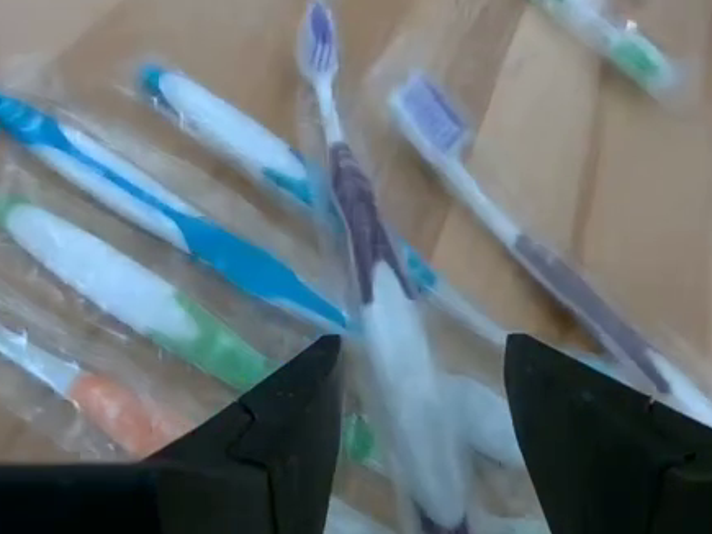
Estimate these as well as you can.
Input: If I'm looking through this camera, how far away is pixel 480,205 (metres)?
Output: about 0.172 m
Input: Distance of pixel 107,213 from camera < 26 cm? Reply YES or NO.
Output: YES
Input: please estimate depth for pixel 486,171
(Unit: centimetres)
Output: about 18.6 cm
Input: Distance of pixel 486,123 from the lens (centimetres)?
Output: about 19.9 cm
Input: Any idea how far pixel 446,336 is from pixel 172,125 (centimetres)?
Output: about 10.7 cm
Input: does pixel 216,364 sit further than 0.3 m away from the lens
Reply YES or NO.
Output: NO
